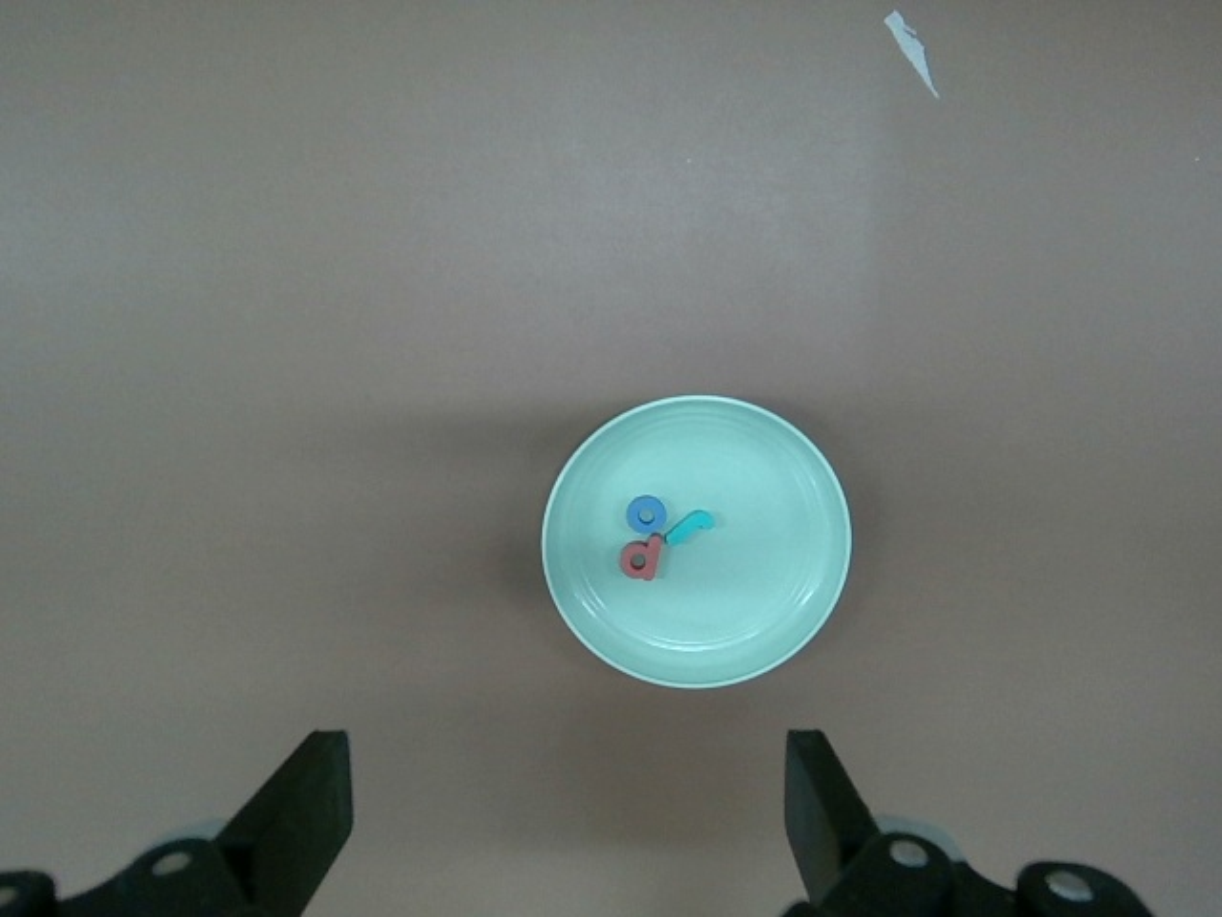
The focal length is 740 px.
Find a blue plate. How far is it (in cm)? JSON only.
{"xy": [739, 591], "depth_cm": 50.1}
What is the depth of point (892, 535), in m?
0.497
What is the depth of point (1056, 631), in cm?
50.9
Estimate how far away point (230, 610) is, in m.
0.521
